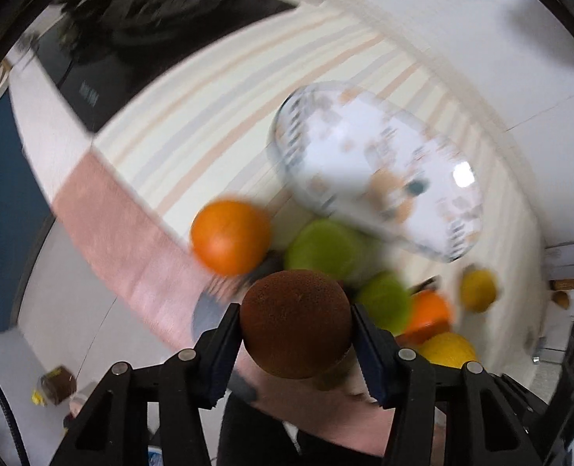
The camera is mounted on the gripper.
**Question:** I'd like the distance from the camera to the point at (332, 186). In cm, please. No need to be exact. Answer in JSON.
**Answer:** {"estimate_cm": 24}

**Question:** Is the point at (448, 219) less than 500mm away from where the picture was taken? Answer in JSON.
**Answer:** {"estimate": true}

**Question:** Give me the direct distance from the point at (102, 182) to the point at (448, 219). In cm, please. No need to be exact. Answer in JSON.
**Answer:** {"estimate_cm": 42}

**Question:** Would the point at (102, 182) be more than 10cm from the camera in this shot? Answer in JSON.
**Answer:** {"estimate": true}

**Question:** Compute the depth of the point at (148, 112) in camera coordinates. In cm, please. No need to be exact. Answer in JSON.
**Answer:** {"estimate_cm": 22}

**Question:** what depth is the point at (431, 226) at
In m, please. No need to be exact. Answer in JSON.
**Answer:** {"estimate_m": 0.26}

